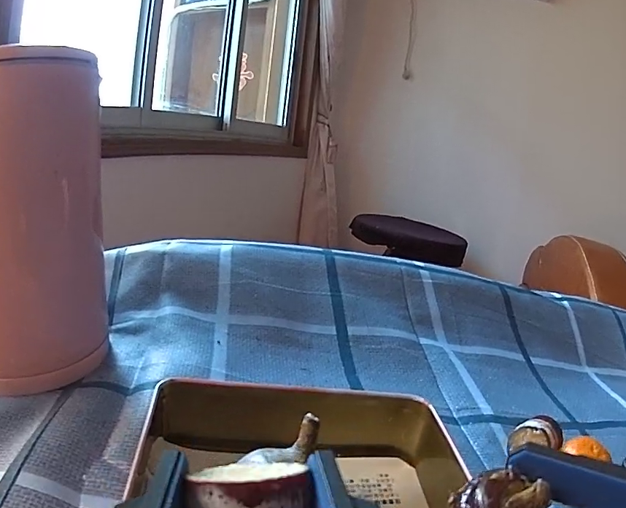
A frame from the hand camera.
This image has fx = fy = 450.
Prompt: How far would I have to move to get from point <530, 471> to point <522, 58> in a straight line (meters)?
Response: approximately 2.7 m

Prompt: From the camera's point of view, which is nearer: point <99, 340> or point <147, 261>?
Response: point <99, 340>

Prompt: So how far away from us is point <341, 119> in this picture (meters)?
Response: approximately 2.7 m

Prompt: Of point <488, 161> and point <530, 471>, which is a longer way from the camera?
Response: point <488, 161>

